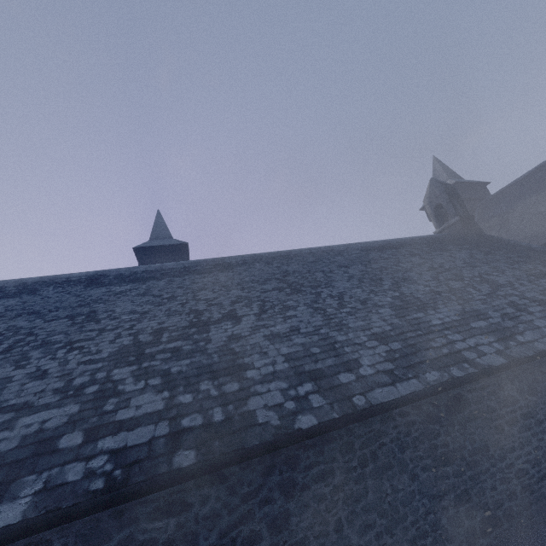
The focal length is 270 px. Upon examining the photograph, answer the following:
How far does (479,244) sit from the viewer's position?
14.7 meters

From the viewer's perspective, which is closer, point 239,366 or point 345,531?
point 345,531

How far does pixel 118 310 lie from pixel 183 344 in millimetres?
3200

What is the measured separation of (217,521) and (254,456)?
38.7 inches

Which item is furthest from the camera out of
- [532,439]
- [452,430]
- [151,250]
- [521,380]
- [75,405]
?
[151,250]

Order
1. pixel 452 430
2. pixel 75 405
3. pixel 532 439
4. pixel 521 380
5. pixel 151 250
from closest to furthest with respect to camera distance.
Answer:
pixel 75 405 → pixel 452 430 → pixel 532 439 → pixel 521 380 → pixel 151 250

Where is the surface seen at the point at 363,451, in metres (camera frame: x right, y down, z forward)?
(1.64, 3.22, 4.92)

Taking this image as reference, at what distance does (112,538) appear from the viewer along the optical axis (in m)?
3.70

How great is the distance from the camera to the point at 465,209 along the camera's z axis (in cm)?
1702

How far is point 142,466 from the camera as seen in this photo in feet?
13.3

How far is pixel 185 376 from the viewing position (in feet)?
18.8

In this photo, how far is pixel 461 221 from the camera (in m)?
16.4

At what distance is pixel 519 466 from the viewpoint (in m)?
5.59

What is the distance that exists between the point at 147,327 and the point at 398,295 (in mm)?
7926

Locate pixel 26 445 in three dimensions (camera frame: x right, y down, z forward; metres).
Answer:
(-3.91, 2.75, 4.34)

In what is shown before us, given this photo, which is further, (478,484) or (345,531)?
(478,484)

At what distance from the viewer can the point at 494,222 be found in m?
21.9

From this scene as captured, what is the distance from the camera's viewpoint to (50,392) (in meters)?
5.37

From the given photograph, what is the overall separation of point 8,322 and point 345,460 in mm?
9604

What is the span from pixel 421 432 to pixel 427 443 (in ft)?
0.69

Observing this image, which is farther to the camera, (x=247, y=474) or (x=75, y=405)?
(x=75, y=405)

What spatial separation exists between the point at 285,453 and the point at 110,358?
4.45 m

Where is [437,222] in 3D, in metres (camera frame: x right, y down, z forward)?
(10.75, -3.32, 17.88)
